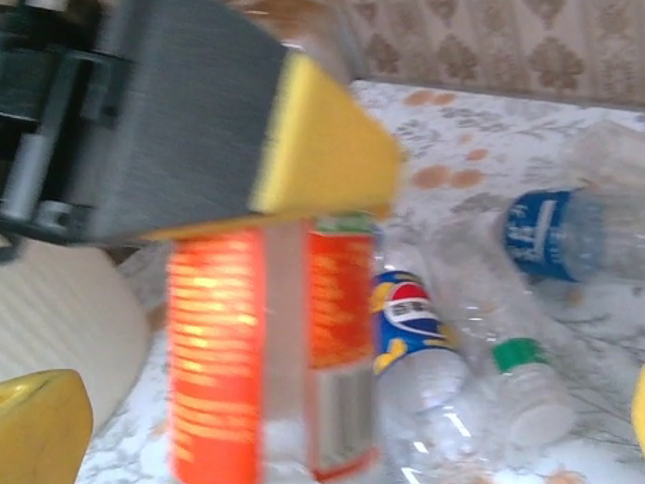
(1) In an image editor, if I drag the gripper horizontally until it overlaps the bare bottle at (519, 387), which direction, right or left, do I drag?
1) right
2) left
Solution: 1
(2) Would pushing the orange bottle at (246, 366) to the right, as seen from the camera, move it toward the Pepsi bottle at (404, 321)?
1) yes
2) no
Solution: 1
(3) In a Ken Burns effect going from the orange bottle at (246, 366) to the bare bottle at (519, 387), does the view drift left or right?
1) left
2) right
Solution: 2
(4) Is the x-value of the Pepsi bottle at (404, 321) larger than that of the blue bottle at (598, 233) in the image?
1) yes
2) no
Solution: 2
